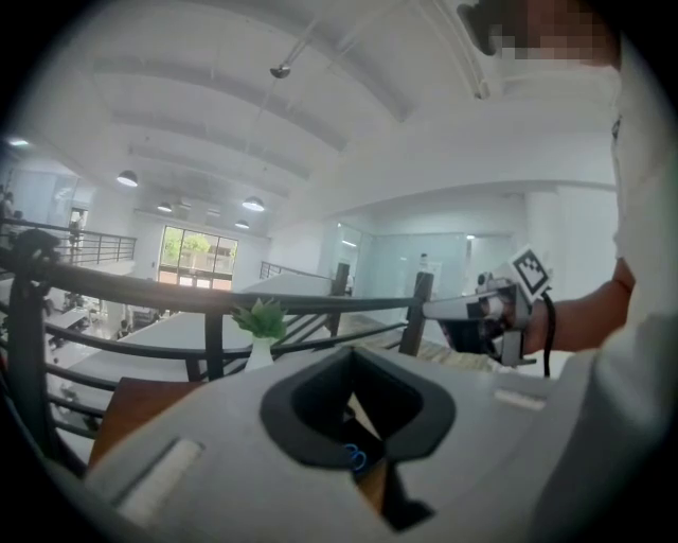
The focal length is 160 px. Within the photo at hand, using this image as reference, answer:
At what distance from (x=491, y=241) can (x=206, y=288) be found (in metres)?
4.10

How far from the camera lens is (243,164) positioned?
137.02 inches

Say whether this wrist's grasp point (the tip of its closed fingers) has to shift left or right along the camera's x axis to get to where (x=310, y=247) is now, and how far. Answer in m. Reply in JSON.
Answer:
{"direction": "left", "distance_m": 0.903}

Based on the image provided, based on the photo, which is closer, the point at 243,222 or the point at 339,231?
the point at 339,231

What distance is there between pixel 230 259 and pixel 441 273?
7152 millimetres

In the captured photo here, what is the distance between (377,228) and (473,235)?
2513 mm

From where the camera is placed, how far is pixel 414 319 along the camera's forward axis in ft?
4.86

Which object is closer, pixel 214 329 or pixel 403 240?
pixel 214 329

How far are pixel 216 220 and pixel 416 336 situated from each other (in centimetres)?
696.4

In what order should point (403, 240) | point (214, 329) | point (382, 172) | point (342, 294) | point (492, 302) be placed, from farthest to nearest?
point (403, 240) > point (342, 294) > point (382, 172) > point (214, 329) > point (492, 302)

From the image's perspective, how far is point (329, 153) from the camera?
10.609ft

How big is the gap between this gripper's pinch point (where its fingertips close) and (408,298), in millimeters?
1318

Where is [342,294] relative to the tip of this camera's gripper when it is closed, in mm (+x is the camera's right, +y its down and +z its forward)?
(-77, 392, 2675)

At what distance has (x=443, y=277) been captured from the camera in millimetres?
3132

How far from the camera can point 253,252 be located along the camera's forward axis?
18.989ft

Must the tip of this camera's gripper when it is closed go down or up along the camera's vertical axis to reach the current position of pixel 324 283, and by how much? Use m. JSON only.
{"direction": "down", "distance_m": 0.193}

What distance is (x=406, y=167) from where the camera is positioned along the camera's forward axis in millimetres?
1807

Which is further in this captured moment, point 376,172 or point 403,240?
point 403,240

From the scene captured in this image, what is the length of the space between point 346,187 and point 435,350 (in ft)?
11.37

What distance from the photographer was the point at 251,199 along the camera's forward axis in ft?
10.24

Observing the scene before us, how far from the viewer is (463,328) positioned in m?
0.19

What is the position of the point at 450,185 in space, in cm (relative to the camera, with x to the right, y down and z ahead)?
(106.7, -86.3, 136.5)

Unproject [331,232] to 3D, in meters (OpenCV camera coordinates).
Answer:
(-0.376, -0.874, 3.792)

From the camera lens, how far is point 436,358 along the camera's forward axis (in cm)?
223.2

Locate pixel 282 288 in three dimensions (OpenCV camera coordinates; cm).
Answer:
(-87.3, 27.2, 207.7)

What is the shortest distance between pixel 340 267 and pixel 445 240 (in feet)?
7.92

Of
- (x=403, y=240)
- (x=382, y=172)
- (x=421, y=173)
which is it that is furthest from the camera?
(x=403, y=240)
